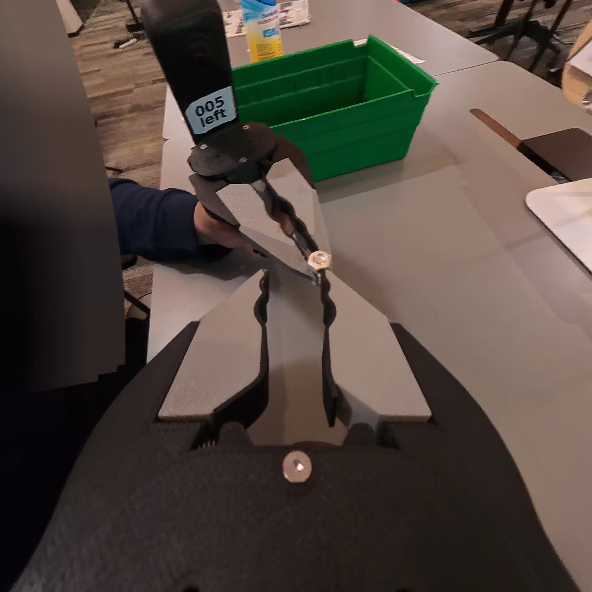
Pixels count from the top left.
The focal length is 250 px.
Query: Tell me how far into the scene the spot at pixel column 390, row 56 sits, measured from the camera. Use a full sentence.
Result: In this image, the depth of the spot at pixel column 390, row 56 is roughly 389 mm.
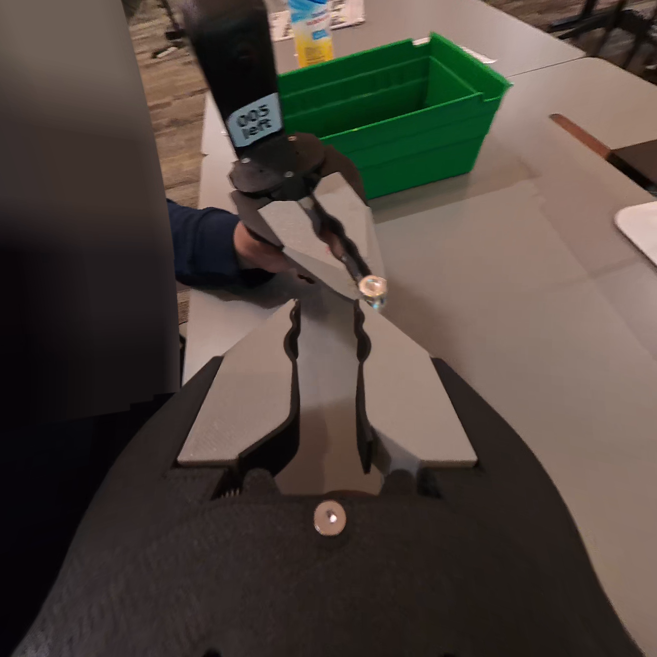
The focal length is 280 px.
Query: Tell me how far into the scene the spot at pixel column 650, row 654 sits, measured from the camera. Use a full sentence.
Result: In this image, the depth of the spot at pixel column 650, row 654 is roughly 162 mm.
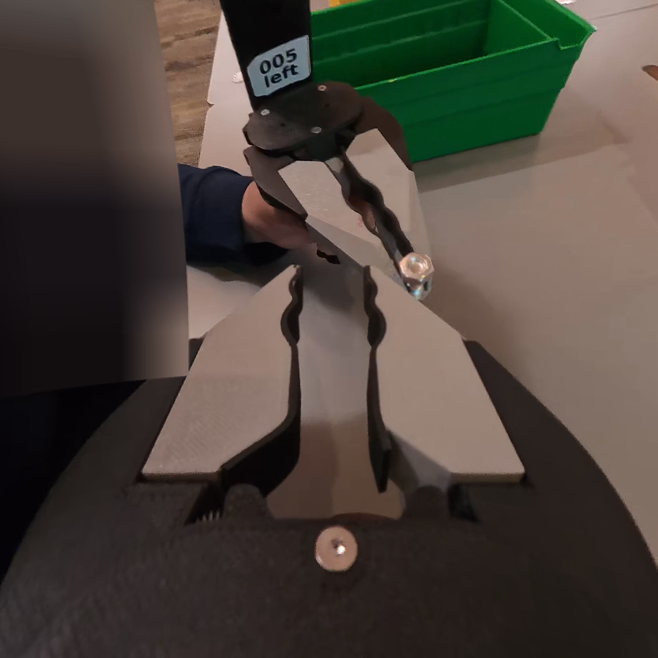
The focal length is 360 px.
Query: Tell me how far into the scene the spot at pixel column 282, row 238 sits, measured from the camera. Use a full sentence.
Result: In this image, the depth of the spot at pixel column 282, row 238 is roughly 287 mm.
